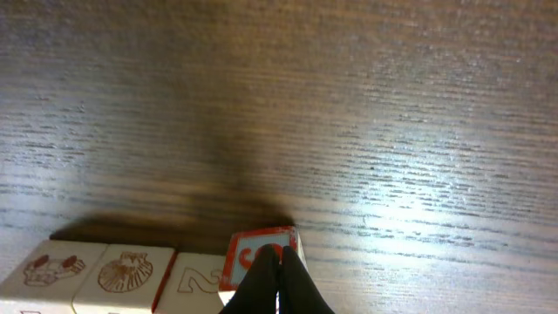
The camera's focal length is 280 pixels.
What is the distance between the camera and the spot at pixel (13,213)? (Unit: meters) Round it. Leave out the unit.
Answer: 0.12
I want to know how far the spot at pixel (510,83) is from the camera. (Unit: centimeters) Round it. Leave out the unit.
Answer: 9
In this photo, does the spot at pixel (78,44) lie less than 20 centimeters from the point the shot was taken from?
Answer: yes
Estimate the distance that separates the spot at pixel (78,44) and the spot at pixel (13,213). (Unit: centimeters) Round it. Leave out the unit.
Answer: 9
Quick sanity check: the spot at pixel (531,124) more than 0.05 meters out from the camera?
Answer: yes
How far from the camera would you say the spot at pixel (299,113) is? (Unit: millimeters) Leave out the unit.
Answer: 98
